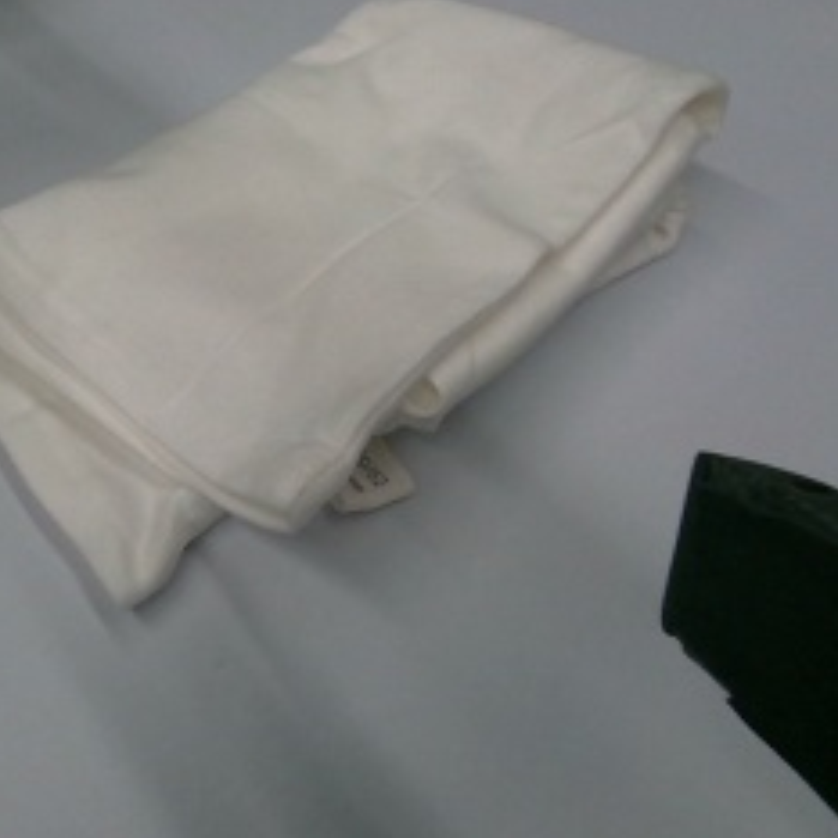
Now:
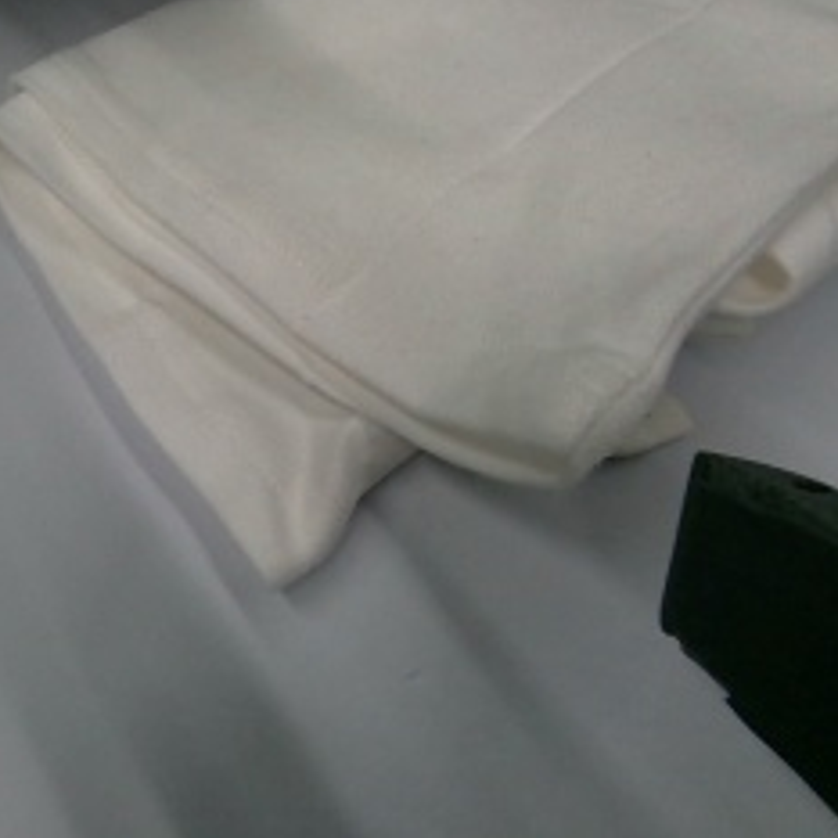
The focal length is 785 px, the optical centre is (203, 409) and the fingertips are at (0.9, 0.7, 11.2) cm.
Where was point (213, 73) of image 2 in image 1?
[92, 238]
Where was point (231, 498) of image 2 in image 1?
[97, 546]
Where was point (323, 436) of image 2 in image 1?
[161, 501]
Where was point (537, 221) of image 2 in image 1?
[300, 352]
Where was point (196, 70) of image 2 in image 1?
[79, 234]
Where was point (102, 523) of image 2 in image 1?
[8, 566]
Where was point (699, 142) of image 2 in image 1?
[399, 301]
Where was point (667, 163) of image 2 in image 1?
[379, 316]
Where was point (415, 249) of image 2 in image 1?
[223, 370]
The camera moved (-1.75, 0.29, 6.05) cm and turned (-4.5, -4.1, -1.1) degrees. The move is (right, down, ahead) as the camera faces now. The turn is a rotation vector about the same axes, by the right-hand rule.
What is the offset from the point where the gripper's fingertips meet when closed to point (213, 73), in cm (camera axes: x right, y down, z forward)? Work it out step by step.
Match in image 1: (92, 238)
Lens distortion: small
Without the rotation = (92, 238) rotated by (4.5, 4.1, 1.1) degrees = (151, 172)
Disparity in y = 172 - 73 = 99 px
Pixels from centre = 172 - 409 = -237 px
Depth = (focal length * move down - pixels from centre * move ahead) / disparity = (785 * 0.29 - (-237) * 6.05) / 99 = (227.65 - (-1433.85)) / 99 = 1661.5 / 99 = 16.8 cm
Right of the camera = (x - centre x) * depth / focal length = (213 - 203) * 16.8 / 785 = 0.2 cm
Down from the camera = (y - centre y) * depth / focal length = (73 - 409) * 16.8 / 785 = -7.2 cm
Offset = (right, down, depth) - fingertips = (0.2, -7.2, 16.8) - (0.9, 0.7, 11.2) = (-0.7, -7.9, 5.6) cm
Would the fingertips close on that exact spot? no
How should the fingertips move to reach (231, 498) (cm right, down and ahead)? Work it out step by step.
Match in image 1: (97, 546)
Lens distortion: small
Without the rotation = (97, 546) rotated by (4.5, 4.1, 1.1) degrees = (153, 481)
Disparity in x = 153 - 231 = -78 px
Pixels from centre = 153 - 203 = -50 px
Depth = (focal length * move right - pixels from centre * move ahead) / disparity = (785 * (-1.75) - (-50) * 6.05) / (-78) = (-1373.75 - (-302.5)) / (-78) = -1071.25 / (-78) = 13.7 cm
Right of the camera = (x - centre x) * depth / focal length = (231 - 203) * 13.7 / 785 = 0.5 cm
Down from the camera = (y - centre y) * depth / focal length = (498 - 409) * 13.7 / 785 = 1.6 cm
Offset = (right, down, depth) - fingertips = (0.5, 1.6, 13.7) - (0.9, 0.7, 11.2) = (-0.4, 0.9, 2.5) cm
Would the fingertips close on that exact spot? no
